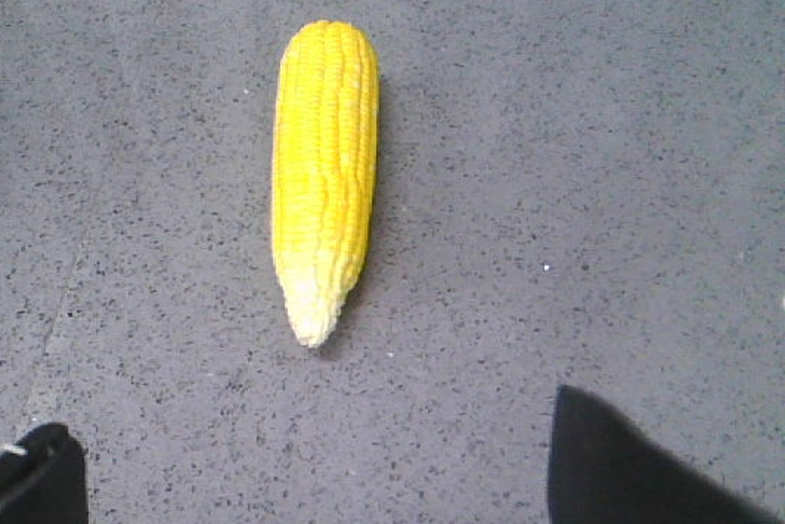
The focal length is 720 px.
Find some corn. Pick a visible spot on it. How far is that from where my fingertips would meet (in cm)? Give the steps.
Where the fingertips would meet: at (326, 470), depth ≈ 11.7 cm
Corn: at (328, 95), depth ≈ 34.1 cm
Ahead = object depth - fingertip depth = 34.1 - 11.7 = 22.4 cm
Right of the fingertips ≈ 0.6 cm
Down from the fingertips ≈ -11.4 cm
Distance = √(ahead² + right² + down²) = √(22.4² + 0.6² + (-11.4)²) = 25.1 cm
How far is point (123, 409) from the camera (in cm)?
29.9
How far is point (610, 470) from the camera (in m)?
0.097
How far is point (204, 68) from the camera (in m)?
0.425
